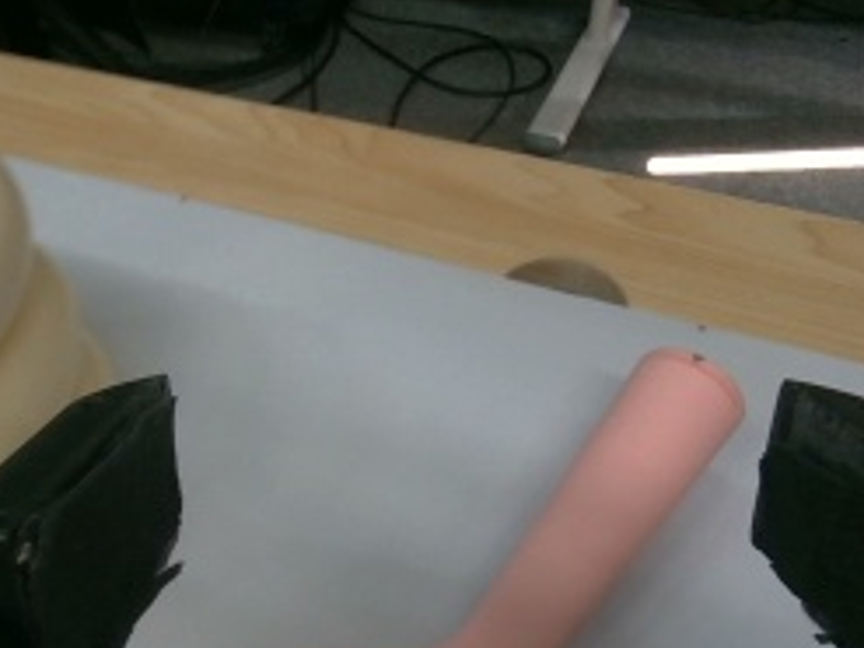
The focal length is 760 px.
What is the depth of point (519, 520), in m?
0.21
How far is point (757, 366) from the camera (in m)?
0.24
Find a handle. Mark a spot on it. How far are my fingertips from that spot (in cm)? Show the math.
Where the fingertips would meet: pixel (450, 425), depth ≈ 11.2 cm
Handle: pixel (662, 432), depth ≈ 18.7 cm
Forward = object depth - fingertip depth = 18.7 - 11.2 = 7.5 cm
Right of the fingertips ≈ 5.8 cm
Down from the fingertips ≈ 0.6 cm
Distance = √(forward² + right² + down²) = √(7.5² + 5.8² + 0.6²) = 9.5 cm
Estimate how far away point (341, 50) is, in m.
1.58
